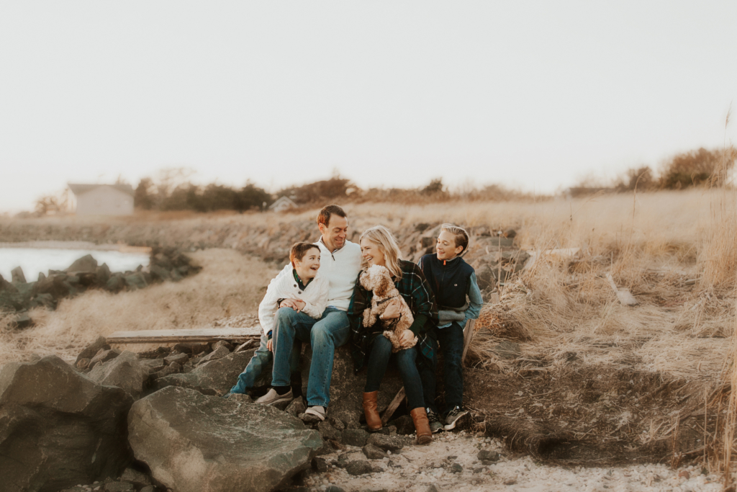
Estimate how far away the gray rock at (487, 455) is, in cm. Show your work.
Edge pixels: (477, 455), (499, 457)
Actual size ≈ 15.0 cm
Apparent size = √((499 − 477)² + (457 − 455)²) = 22 px
Focal length ≈ 480 px
Depth = focal length × actual size ÷ apparent size = 480 × 15.0 ÷ 22 = 327.3 cm
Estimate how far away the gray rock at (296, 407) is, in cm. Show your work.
Edge pixels: (301, 396), (286, 412)
Actual size ≈ 16.6 cm
Apparent size = √((301 − 286)² + (412 − 396)²) = 22 px
Depth = focal length × actual size ÷ apparent size = 480 × 16.6 ÷ 22 = 362.2 cm
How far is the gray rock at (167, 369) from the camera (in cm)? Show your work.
Edge pixels: (155, 373), (182, 367)
Actual size ≈ 24.3 cm
Apparent size = √((182 − 155)² + (373 − 367)²) = 28 px
Depth = focal length × actual size ÷ apparent size = 480 × 24.3 ÷ 28 = 416.6 cm
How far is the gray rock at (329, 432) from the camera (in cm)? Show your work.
Edge pixels: (319, 422), (341, 440)
Actual size ≈ 20.3 cm
Apparent size = √((341 − 319)² + (440 − 422)²) = 28 px
Depth = focal length × actual size ÷ apparent size = 480 × 20.3 ÷ 28 = 348.0 cm
